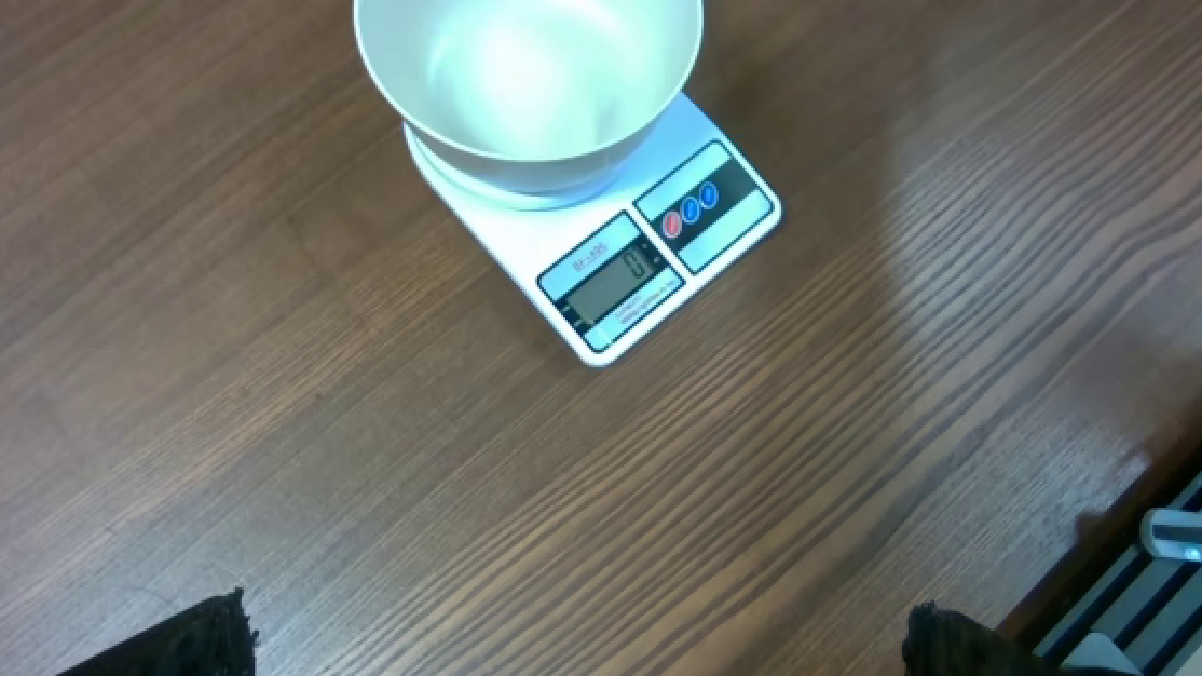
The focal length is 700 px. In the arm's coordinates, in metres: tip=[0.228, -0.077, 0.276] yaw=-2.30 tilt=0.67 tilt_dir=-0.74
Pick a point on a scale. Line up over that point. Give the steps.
Scale: pixel (613, 249)
Going straight down, the gripper lands at: (583, 569)
Offset right in the picture ≈ 0.014 m
Offset up in the picture ≈ 0.176 m
Picture right, in the arm's axes = (cos(yaw), sin(yaw)) = (cos(-2.30), sin(-2.30)) = (-0.666, -0.746)
Picture up, in the arm's axes = (-sin(yaw), cos(yaw)) = (0.746, -0.666)
Move = offset right · picture right + offset up · picture up = 0.014 · (-0.666, -0.746) + 0.176 · (0.746, -0.666) = (0.122, -0.128) m
Target = tip + move = (0.228, -0.077) + (0.122, -0.128) = (0.350, -0.205) m
Distance to move = √(0.122² + (-0.128)²) = 0.177 m
Lined up before moving (within 0.02 m)? 0.177 ≥ 0.02, so no
